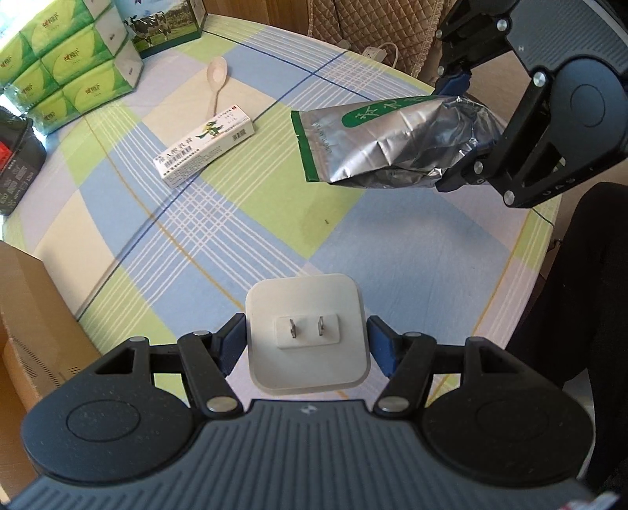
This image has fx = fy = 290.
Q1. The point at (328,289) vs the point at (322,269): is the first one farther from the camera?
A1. No

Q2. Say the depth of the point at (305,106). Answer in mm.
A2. 348 millimeters

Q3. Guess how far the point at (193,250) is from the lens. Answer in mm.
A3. 293 millimeters

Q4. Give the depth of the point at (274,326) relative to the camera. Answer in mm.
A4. 132 millimeters

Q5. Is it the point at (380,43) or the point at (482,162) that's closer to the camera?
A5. The point at (482,162)

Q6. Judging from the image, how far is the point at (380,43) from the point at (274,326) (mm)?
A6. 875 millimeters

